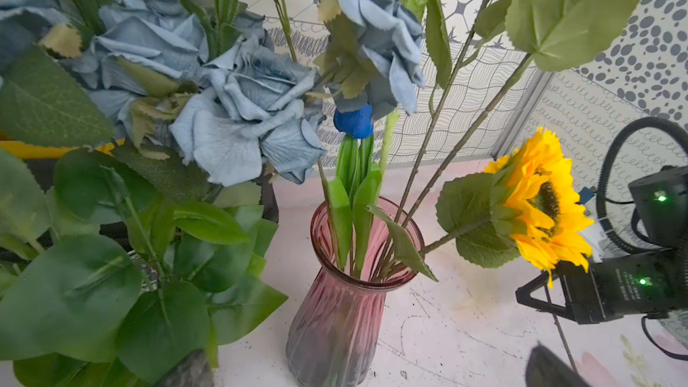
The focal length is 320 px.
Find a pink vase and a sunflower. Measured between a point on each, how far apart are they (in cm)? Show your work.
Pink vase: pixel (331, 344), depth ≈ 31.4 cm
Sunflower: pixel (539, 180), depth ≈ 17.7 cm
Offset across the image ≈ 19.6 cm
Depth offset = 31.4 - 17.7 = 13.7 cm
Total distance = sqrt(offset across the image^2 + depth offset^2) = sqrt(19.6^2 + 13.7^2) = 23.9 cm
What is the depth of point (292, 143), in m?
0.214
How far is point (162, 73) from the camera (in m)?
0.167
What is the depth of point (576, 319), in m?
0.352
